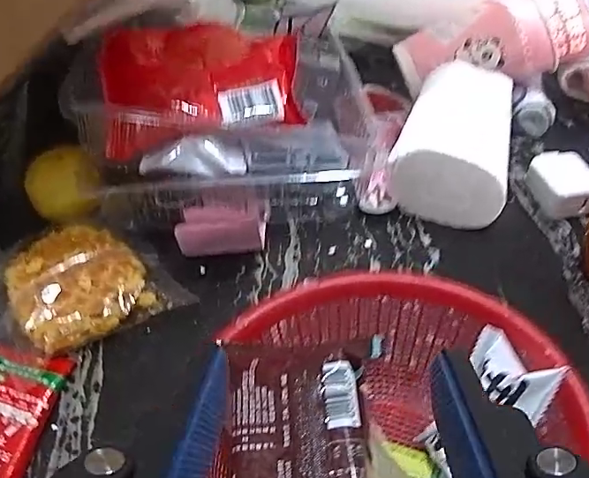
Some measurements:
Question: What distance separates pixel [260, 421] from the camera? Tell me briefly.
Answer: Roughly 185 mm from the viewpoint.

Question: Depth ordering question: pixel [21, 140] in front of pixel [411, 291] relative to the camera?
Answer: No

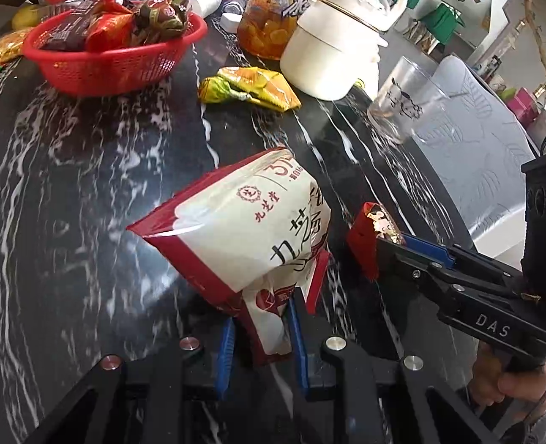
Question: What distance separates pixel [100, 336] from the camera? Tell me briefly.
Answer: Roughly 96 mm from the viewpoint.

Question: Depth ordering question: pixel [453, 267] in front of pixel [194, 244] relative to the camera?
Answer: No

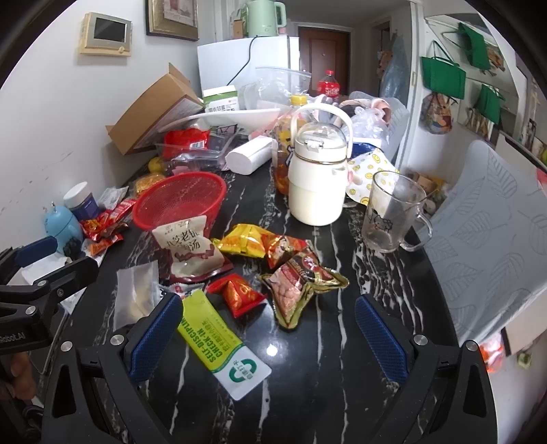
Question: What distance separates pixel [294, 127] from the camera? Tell me briefly.
Answer: Roughly 288 mm from the viewpoint.

Question: Depth ordering question: pixel [321, 232] in front of pixel [253, 193] relative to the camera?
Answer: Yes

